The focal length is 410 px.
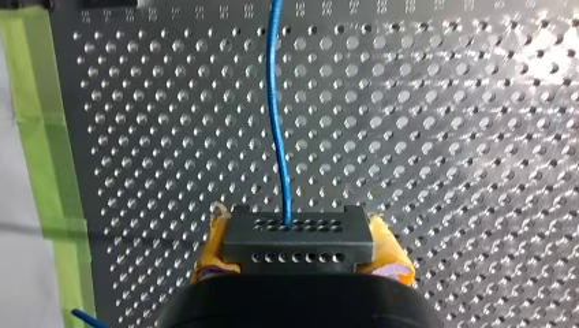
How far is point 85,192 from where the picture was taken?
15.37 inches

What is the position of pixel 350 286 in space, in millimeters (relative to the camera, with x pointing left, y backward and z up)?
(-11, -79, -21)

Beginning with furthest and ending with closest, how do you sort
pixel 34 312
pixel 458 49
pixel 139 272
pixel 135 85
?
1. pixel 34 312
2. pixel 139 272
3. pixel 135 85
4. pixel 458 49

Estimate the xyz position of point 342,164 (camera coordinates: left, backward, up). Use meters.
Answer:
(-0.042, -0.339, 0.009)

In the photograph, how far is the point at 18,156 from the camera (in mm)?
393

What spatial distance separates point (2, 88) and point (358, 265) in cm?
39.9

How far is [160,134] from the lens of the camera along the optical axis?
0.360m

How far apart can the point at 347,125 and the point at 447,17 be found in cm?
10.4

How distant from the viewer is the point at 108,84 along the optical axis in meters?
0.356

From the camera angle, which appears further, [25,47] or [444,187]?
[25,47]

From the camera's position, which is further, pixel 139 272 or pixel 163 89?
pixel 139 272

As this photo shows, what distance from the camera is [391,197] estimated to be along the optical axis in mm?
339

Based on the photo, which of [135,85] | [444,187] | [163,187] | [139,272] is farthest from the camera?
[139,272]

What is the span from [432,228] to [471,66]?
0.431 feet

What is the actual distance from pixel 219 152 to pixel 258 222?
24.4cm

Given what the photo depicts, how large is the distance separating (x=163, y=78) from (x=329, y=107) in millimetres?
141

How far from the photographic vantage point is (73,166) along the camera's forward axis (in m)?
0.385

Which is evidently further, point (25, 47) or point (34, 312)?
point (34, 312)

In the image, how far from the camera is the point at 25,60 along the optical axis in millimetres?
362

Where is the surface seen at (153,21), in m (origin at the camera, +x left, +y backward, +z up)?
(0.111, -0.332, 0.124)

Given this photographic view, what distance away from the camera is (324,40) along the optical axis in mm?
313

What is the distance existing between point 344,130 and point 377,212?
0.075m

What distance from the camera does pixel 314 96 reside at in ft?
1.071
